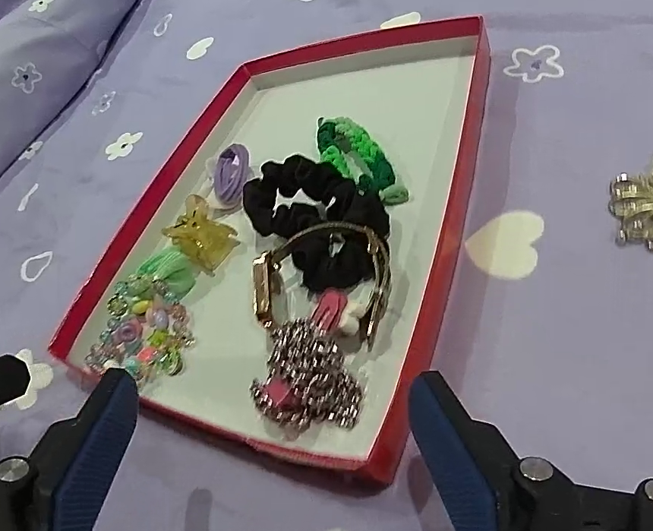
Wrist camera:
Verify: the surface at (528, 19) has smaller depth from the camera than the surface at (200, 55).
yes
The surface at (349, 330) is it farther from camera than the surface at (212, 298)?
no
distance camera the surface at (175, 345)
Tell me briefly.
About 232 mm from the camera.
